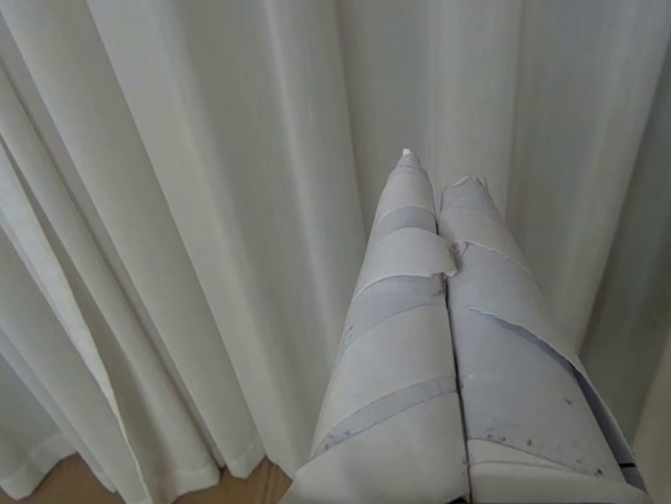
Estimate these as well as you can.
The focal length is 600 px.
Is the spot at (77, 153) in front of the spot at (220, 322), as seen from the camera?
yep
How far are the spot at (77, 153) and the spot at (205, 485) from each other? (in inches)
Best guess: 31.8 in.
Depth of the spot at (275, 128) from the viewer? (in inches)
The camera is 27.0 in from the spot at (275, 128).
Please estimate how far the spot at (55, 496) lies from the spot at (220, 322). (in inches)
Just about 26.7 in.
